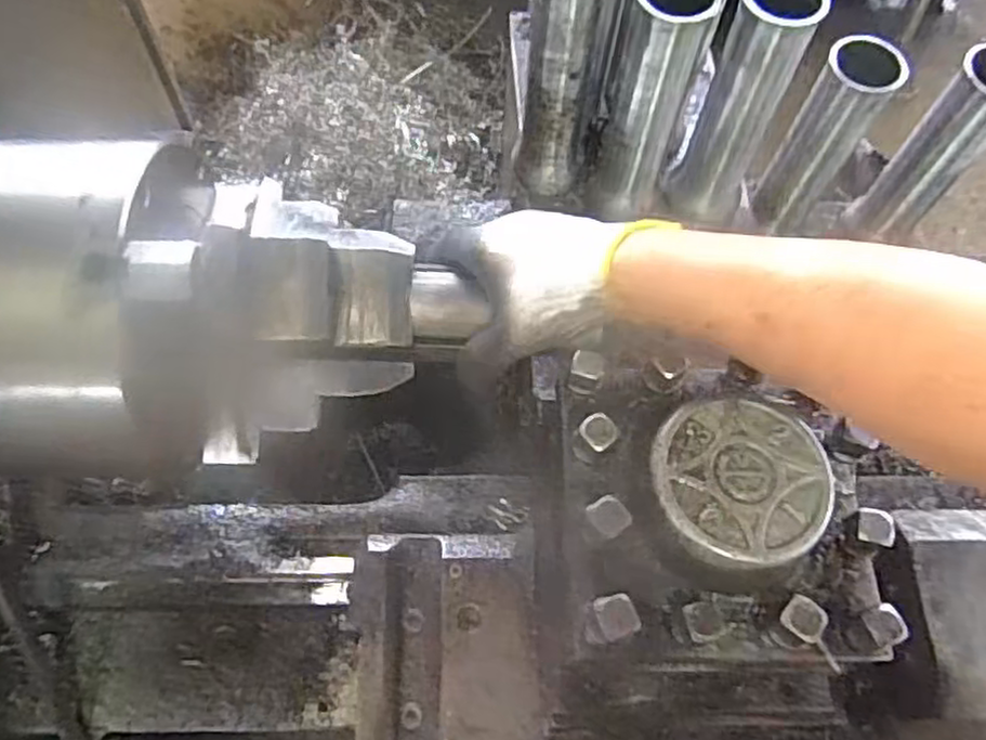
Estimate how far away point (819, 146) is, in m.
0.56
